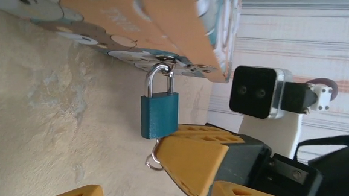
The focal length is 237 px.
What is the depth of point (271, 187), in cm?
15.5
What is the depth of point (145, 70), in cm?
21.2
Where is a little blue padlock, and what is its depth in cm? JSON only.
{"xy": [160, 115], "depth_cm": 13.3}
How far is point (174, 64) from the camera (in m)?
0.135
